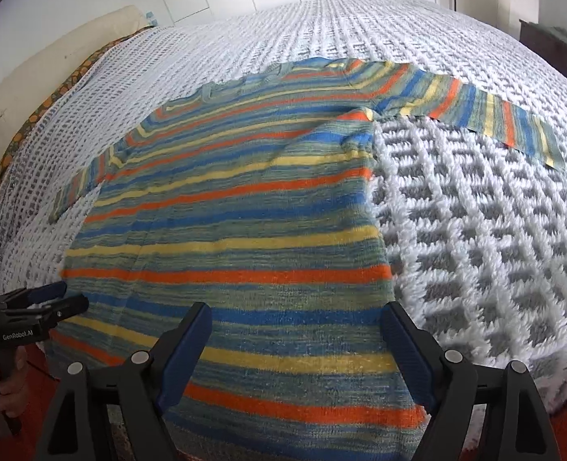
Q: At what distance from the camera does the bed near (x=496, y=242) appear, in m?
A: Looks like 0.118 m.
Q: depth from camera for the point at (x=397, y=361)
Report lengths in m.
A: Maybe 0.083 m.
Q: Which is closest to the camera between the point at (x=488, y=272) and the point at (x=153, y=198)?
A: It's the point at (x=488, y=272).
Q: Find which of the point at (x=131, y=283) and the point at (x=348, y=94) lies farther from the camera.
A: Probably the point at (x=348, y=94).
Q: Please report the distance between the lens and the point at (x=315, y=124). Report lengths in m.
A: Depth: 0.234 m.
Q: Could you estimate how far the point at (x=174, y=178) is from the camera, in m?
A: 0.247 m or so.
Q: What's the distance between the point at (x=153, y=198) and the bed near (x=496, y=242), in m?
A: Close to 0.297 m.
